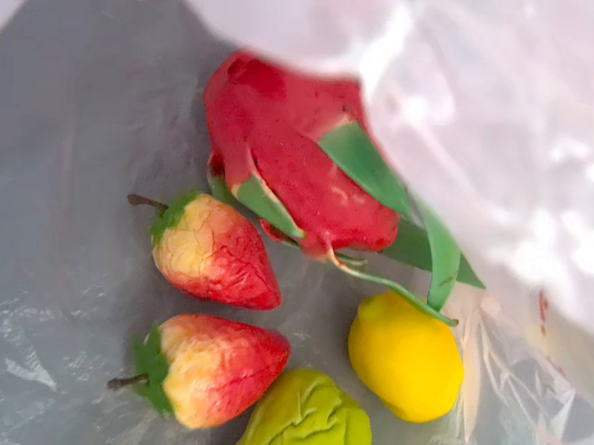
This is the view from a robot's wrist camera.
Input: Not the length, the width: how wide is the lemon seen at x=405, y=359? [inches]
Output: 2.8 inches
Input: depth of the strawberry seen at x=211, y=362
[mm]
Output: 204 millimeters
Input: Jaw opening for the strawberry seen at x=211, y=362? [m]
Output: 0.058 meters
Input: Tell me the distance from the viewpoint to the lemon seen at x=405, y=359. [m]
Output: 0.263 meters
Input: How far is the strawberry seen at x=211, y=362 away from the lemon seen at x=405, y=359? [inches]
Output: 4.4 inches
